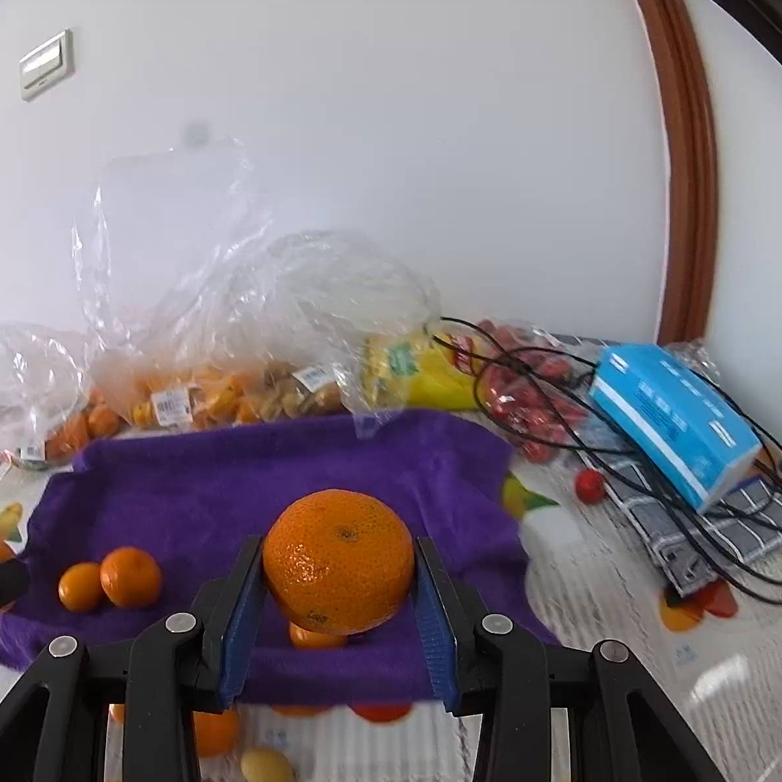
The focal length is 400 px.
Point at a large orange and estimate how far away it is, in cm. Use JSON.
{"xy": [336, 553], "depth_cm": 9.8}
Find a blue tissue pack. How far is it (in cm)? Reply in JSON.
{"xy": [660, 399], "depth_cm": 23.7}
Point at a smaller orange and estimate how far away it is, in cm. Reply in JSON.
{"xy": [129, 573], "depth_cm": 22.2}
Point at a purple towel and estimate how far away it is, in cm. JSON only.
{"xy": [184, 500], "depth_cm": 32.2}
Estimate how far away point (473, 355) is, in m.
0.371
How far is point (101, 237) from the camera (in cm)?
23.4
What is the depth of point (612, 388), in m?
0.290
